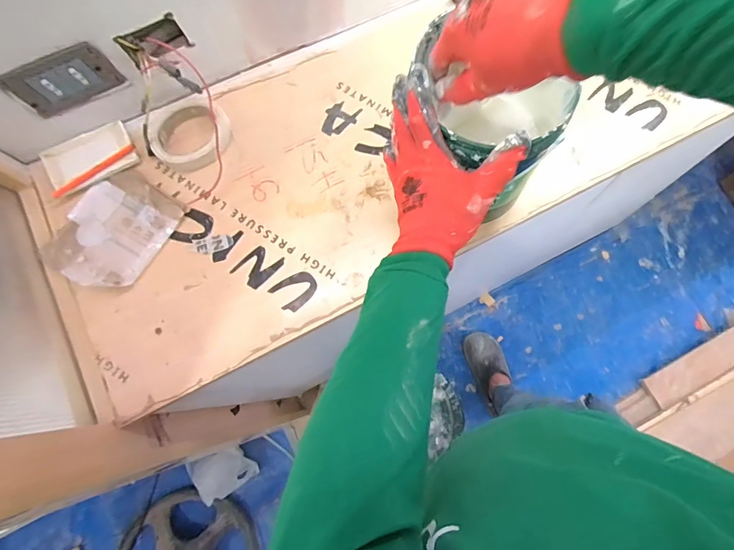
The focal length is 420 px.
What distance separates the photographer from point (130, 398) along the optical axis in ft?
1.929

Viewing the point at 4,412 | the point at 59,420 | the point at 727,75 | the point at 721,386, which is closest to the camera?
the point at 727,75

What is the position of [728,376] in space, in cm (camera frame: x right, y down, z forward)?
(116.8, 32.7, 121.5)

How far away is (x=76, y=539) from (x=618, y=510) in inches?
65.38

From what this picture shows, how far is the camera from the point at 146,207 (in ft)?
2.133

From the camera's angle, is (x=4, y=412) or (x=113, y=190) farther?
(x=113, y=190)

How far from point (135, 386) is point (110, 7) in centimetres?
47.2

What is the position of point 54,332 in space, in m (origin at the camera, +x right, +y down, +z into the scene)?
(-0.415, 0.078, 0.618)

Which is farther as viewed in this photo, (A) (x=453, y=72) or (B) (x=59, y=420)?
(B) (x=59, y=420)

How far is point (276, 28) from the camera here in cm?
66.0

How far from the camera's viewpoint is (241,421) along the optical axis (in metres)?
1.341

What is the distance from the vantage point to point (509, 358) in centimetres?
137.1

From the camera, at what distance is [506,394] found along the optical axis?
118.0cm

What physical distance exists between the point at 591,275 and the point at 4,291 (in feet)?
4.944

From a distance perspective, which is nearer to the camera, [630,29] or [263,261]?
[630,29]

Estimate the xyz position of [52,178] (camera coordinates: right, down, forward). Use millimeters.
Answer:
(-456, -143, 678)

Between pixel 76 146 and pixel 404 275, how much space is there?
0.580 meters

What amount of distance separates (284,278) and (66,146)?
0.391m

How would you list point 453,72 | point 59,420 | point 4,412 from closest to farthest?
1. point 453,72
2. point 4,412
3. point 59,420

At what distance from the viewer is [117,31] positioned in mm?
569

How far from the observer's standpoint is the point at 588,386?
1.314m

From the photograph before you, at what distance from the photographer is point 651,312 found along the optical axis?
1343 mm

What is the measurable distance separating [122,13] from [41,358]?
0.445 metres
